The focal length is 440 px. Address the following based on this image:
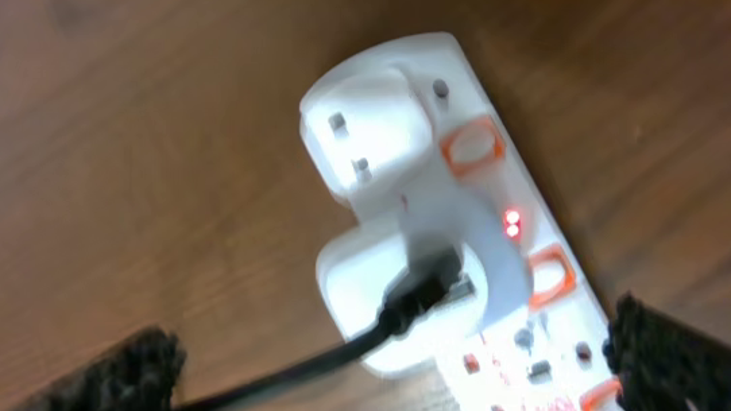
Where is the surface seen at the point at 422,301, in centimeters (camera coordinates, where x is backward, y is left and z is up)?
(-10.6, -1.4, -2.3)

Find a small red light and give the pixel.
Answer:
(513, 220)

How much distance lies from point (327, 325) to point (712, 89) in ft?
0.612

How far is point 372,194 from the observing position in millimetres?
167

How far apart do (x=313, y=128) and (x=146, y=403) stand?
0.360 feet

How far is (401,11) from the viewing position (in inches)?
7.10

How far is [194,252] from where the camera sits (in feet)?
0.768

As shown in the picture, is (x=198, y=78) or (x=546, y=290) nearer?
(x=546, y=290)

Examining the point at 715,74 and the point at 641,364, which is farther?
the point at 715,74

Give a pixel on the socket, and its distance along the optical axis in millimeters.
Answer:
[487, 209], 134 millimeters

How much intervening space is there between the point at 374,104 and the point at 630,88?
0.317ft

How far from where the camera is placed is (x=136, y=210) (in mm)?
241

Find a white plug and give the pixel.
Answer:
(366,128)

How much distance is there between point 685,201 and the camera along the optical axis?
161mm

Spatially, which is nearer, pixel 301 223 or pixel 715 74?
pixel 715 74

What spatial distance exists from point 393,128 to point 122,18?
0.541 ft

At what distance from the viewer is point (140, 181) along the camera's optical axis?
237mm

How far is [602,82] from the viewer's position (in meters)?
0.163

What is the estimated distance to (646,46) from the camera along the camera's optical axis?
0.156m

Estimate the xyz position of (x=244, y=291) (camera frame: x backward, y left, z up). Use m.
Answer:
(-0.228, 0.062, -0.044)
